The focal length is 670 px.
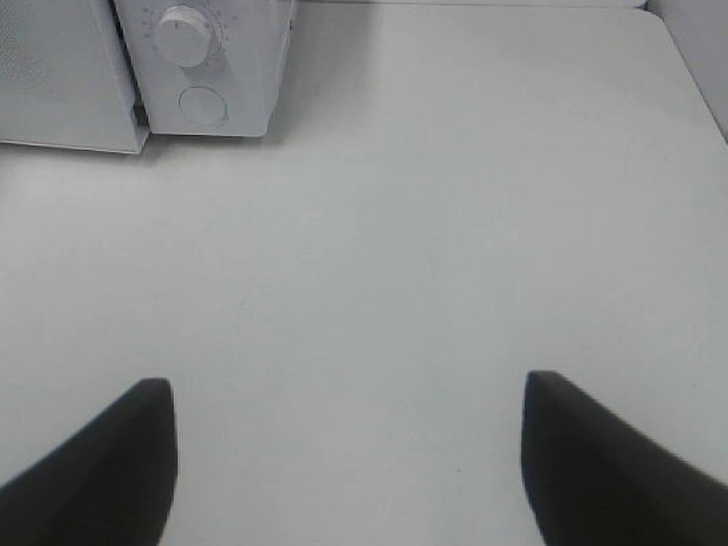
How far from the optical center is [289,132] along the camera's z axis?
1.799 ft

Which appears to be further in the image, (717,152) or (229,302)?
(717,152)

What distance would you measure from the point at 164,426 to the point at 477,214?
1.331 feet

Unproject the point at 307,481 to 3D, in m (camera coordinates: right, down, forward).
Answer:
(-0.030, 0.110, 0.360)

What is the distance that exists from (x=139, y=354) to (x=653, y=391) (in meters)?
0.306

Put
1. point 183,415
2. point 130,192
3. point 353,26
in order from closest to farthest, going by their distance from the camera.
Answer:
point 183,415 → point 130,192 → point 353,26

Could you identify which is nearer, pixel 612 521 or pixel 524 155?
pixel 612 521

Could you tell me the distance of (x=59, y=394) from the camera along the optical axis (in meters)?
0.390

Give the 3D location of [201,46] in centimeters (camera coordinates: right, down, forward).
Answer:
(-10.9, -15.2, 44.0)

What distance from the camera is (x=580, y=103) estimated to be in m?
0.579

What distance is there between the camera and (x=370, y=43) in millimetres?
637

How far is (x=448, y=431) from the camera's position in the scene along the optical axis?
38.0 cm

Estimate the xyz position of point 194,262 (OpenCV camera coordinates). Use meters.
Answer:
(-0.117, -0.007, 0.457)

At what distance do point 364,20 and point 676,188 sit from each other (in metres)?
0.339

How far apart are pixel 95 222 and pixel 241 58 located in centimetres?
15.8

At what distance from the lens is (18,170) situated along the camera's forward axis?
1.683 feet

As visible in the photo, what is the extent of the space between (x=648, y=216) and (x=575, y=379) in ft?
0.522

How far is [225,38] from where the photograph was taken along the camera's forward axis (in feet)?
1.488

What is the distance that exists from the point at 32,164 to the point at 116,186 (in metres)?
0.075

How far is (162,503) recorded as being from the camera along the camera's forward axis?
0.351 ft

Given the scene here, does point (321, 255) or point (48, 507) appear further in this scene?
point (321, 255)

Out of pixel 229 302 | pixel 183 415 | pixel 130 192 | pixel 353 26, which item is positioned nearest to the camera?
pixel 183 415

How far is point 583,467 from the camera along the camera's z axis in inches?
3.89
